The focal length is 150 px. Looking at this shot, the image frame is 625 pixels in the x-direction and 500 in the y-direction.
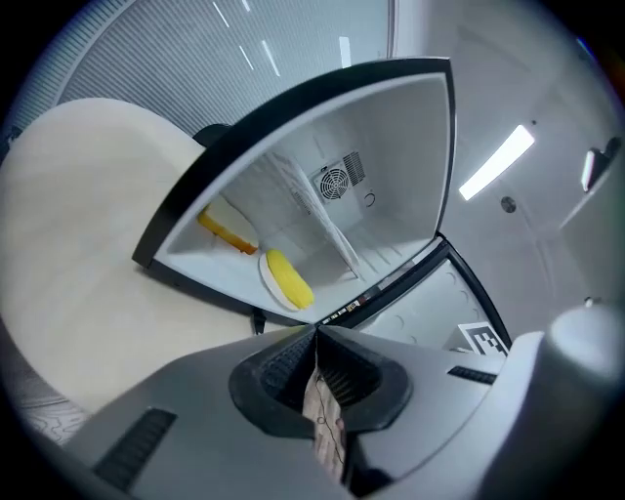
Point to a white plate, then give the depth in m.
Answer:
(266, 277), 0.274 m

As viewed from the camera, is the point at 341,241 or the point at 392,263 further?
the point at 392,263

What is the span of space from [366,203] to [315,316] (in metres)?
0.365

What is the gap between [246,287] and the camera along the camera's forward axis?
0.725 feet

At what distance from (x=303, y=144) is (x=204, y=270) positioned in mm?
290

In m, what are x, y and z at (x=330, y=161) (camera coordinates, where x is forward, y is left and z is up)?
(0.309, -0.039, 0.207)

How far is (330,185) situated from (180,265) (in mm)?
335

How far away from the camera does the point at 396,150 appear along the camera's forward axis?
9.65 inches

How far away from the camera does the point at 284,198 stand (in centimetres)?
33.4

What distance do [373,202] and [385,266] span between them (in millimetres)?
210

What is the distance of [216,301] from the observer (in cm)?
20.6

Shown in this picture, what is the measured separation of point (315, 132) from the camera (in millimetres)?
255

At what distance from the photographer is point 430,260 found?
1.011 ft

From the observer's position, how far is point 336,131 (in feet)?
0.871

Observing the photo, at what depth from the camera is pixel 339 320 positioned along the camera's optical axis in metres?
0.337

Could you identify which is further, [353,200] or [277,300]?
[353,200]

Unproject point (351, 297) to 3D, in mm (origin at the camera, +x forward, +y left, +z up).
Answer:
(356, -94, -117)

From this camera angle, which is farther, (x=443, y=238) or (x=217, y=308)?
(x=443, y=238)
